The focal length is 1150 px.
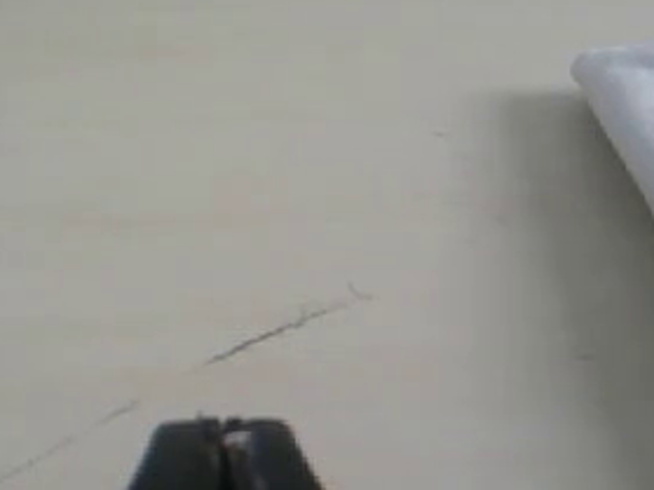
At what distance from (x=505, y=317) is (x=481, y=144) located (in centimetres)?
10.6

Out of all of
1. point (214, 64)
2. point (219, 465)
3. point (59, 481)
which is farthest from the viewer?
point (214, 64)

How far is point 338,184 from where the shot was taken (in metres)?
0.451

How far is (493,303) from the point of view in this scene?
39.5 cm

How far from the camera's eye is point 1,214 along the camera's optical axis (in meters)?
0.432

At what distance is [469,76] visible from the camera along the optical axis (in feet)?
1.706

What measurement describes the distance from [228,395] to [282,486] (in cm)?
26.0

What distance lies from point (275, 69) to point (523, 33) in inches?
4.71

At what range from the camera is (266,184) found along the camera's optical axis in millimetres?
450

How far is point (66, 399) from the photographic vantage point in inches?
13.99

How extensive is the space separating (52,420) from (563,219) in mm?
200

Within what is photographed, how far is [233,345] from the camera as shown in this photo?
0.376 metres

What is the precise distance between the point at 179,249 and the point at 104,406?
0.081 m

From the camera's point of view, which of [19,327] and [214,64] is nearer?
[19,327]

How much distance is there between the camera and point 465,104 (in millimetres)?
500

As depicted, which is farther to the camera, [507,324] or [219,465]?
[507,324]

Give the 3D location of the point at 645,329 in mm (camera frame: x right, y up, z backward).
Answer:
(102, -27, -387)

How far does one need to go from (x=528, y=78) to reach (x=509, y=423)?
0.691 feet

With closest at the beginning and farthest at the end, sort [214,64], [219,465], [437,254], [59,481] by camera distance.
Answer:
[219,465] → [59,481] → [437,254] → [214,64]

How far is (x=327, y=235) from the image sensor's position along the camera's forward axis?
0.425m

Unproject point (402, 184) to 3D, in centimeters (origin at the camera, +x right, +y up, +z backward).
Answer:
(2.9, 2.4, -45.1)

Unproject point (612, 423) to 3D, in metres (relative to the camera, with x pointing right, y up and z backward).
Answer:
(0.083, -0.052, -0.354)

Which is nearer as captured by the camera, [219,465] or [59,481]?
[219,465]
